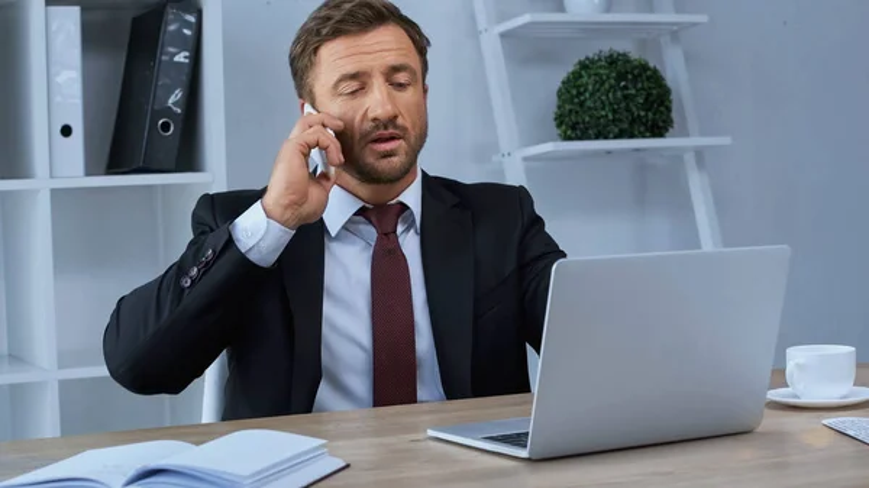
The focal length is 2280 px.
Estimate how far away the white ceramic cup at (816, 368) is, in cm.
287.1
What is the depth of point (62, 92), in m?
3.64
